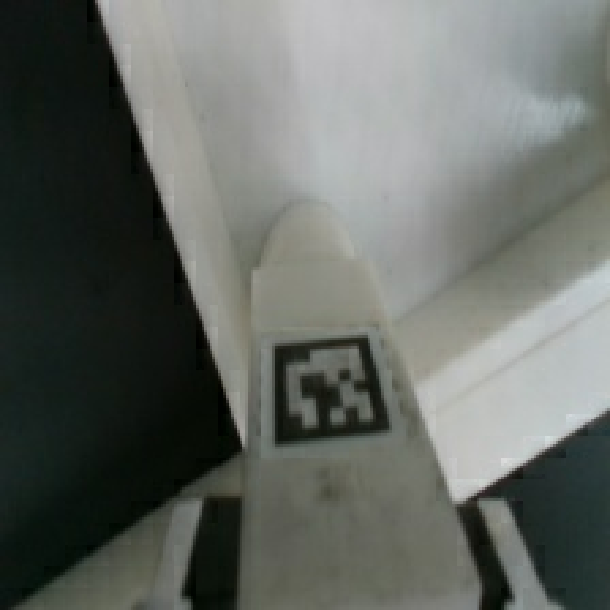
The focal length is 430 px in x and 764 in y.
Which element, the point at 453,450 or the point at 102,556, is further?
the point at 102,556

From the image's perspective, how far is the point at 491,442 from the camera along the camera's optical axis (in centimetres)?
12.7

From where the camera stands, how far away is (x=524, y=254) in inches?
5.36

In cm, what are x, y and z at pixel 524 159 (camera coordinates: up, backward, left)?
(2.5, -13.8, -6.8)

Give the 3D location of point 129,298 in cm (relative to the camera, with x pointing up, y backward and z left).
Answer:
(0.0, -14.6, 6.1)

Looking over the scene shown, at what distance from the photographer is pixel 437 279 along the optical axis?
145mm

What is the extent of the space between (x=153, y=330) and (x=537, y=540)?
156mm

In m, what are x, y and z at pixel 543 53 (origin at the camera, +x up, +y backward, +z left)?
(0.042, -0.131, -0.071)

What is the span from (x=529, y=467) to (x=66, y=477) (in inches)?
6.89

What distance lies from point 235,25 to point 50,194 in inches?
2.64

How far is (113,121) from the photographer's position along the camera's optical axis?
0.13m

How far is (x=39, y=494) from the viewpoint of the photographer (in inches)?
6.37

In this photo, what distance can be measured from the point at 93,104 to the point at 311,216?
0.226 feet

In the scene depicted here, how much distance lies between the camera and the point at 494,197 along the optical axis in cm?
14.0

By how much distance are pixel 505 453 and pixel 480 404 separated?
13mm

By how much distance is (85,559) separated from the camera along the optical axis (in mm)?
169

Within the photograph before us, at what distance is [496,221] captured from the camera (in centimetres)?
14.1

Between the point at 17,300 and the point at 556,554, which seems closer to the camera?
the point at 17,300

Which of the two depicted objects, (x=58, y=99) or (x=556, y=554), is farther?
(x=556, y=554)

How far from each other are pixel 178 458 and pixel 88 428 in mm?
32

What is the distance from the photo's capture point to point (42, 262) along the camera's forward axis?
0.466 ft
